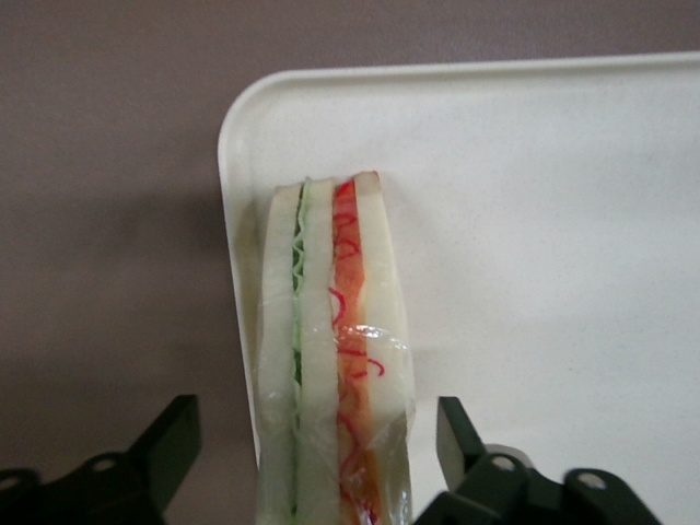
**Estimate the distance that separates the point at (x=633, y=293) and the sandwich seen at (x=334, y=350).
[A] 3.0 inches
[B] 6.2 inches**
[B]

**Estimate, in the real 3D scene, the distance from the point at (x=377, y=229) to the point at (x=370, y=453).
[A] 1.9 inches
[B] 3.1 inches**
[B]

**Could you check which is nearer to the camera, the point at (x=409, y=155) or the sandwich seen at (x=334, y=350)?
[A] the sandwich seen at (x=334, y=350)
[B] the point at (x=409, y=155)**
[A]

**Give an estimate of the distance between the point at (x=409, y=155) and the point at (x=271, y=362).
[A] 2.8 inches
[B] 4.2 inches
[C] 6.5 inches
[D] 1.8 inches**
[B]

